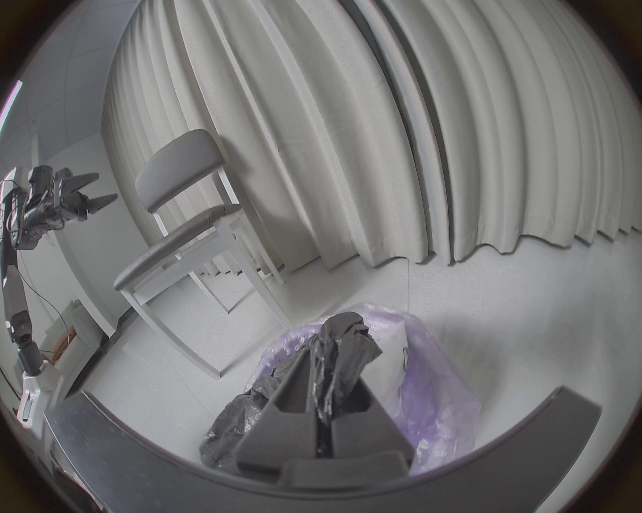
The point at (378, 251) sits 25 in from the camera.
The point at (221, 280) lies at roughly 48 in from the camera.
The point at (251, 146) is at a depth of 24 in.
